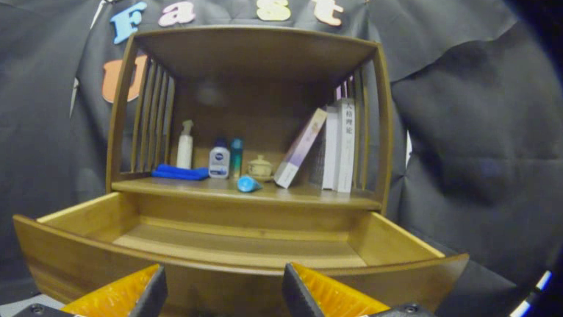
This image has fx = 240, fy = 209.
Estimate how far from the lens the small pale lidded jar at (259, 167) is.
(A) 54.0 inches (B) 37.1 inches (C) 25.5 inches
C
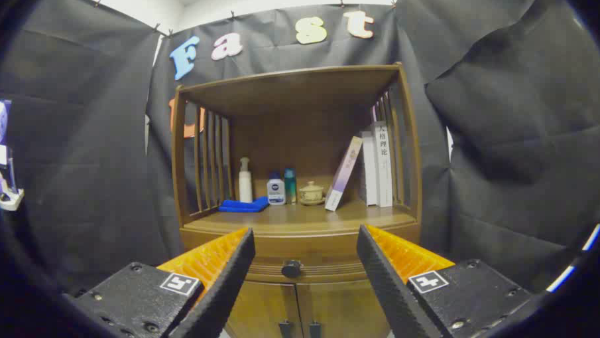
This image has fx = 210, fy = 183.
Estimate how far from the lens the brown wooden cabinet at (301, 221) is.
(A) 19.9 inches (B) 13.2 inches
A
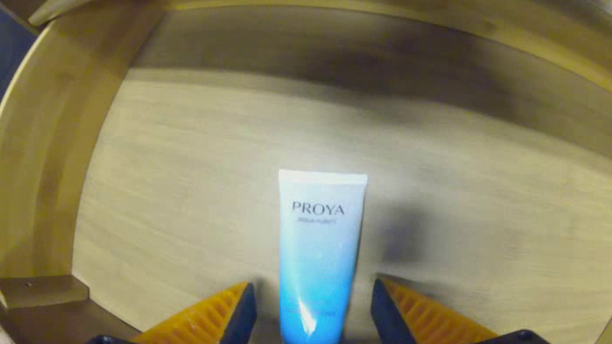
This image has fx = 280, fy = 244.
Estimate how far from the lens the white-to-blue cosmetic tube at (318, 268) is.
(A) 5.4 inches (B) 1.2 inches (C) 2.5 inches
A
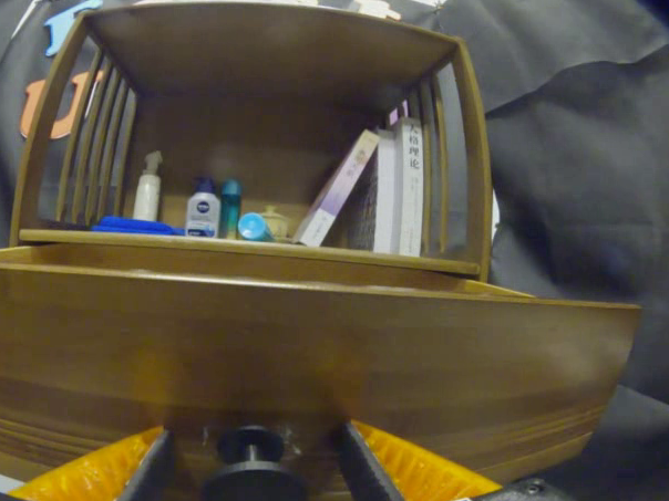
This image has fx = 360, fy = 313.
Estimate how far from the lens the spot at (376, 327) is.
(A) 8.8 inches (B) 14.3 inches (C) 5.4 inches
C
